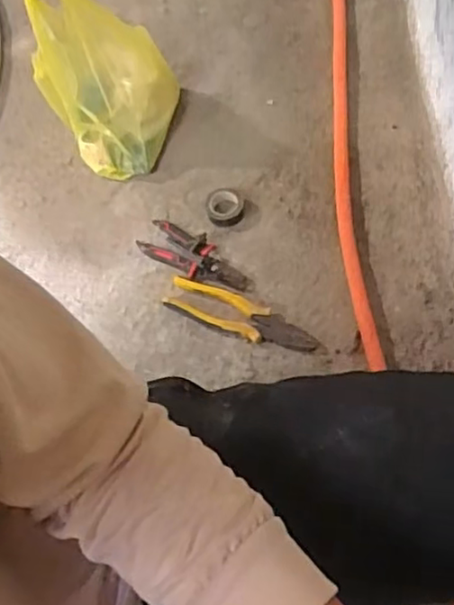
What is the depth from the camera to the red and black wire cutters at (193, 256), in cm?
89.7
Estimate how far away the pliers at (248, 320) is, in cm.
85.8
